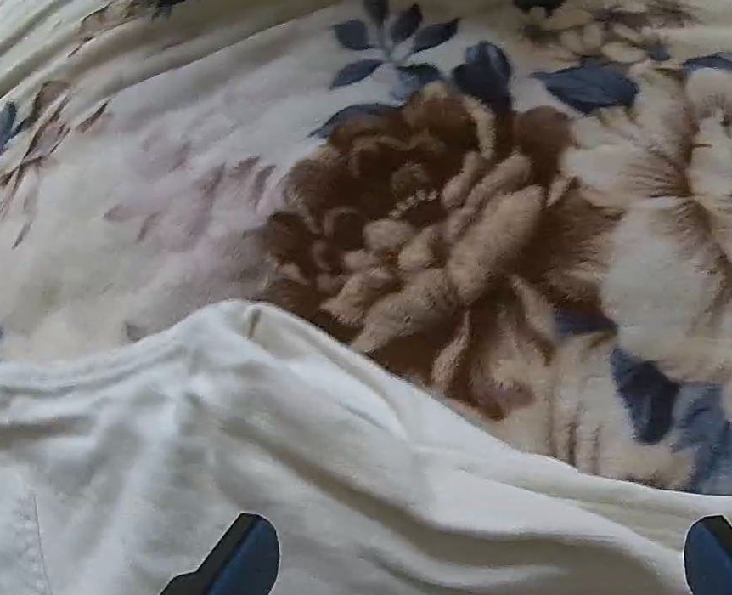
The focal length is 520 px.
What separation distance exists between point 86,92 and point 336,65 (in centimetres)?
18.0

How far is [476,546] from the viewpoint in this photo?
140 millimetres

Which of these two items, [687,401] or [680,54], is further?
[680,54]

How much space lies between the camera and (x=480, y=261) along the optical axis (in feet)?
0.612

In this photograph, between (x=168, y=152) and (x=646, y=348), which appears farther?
(x=168, y=152)

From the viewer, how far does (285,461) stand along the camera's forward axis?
0.550 ft

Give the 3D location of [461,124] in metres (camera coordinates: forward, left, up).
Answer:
(0.214, -0.038, 0.075)

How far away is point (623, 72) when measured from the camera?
0.209 m

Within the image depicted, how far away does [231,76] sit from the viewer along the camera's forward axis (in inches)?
10.13

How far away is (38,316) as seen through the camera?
0.765 feet

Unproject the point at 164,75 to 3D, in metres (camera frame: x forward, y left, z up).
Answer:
(0.272, 0.124, 0.131)

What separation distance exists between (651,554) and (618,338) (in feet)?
0.246

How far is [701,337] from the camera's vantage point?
15.6 cm

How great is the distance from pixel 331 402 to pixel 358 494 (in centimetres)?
3.1

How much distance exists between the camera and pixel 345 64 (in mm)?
243

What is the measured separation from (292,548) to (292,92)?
20.2cm

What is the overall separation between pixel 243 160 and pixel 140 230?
0.058 metres

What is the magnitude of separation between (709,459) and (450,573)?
0.318 feet

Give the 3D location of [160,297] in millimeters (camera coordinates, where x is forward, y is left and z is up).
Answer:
(214, 90, 2)

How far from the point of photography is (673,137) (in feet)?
0.621
